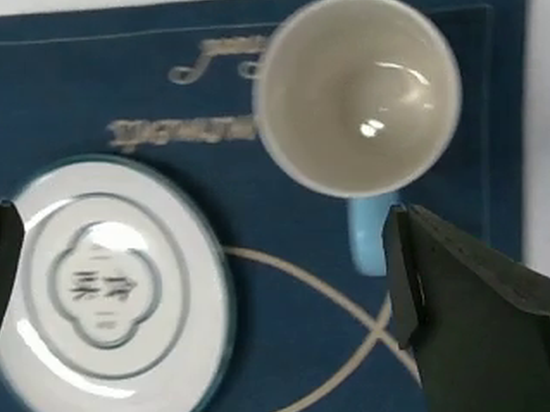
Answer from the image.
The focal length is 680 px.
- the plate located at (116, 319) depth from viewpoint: 42.8 cm.
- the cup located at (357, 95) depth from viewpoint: 36.5 cm.
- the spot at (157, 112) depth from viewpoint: 41.1 cm.
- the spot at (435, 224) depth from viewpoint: 13.2 cm.
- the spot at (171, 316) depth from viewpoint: 41.5 cm.
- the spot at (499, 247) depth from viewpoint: 36.0 cm.
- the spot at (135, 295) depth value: 42.2 cm.
